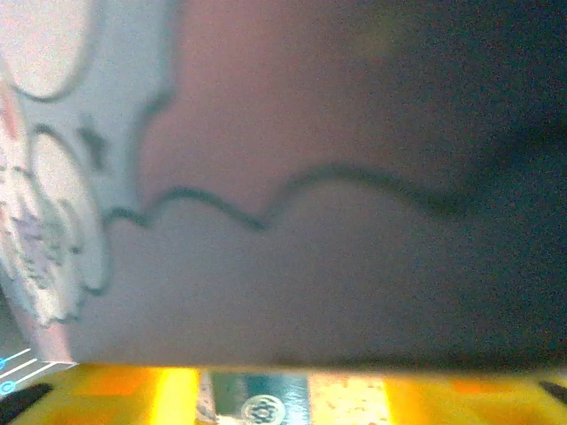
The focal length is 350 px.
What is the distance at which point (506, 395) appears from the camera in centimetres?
6.0

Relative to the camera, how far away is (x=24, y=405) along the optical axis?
0.191ft

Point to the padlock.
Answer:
[261,403]

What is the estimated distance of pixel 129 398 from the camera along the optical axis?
2.35 inches

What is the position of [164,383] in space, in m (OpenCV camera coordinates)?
(-0.023, 0.033, 0.066)

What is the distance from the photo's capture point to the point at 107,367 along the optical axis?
0.072 meters

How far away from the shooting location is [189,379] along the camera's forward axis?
0.078 m

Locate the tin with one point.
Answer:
(283, 204)

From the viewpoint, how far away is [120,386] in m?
0.063

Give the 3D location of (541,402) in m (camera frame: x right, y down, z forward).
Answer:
(0.043, 0.032, 0.057)

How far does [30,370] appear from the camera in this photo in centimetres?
49.2

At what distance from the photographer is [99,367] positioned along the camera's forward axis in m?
0.071
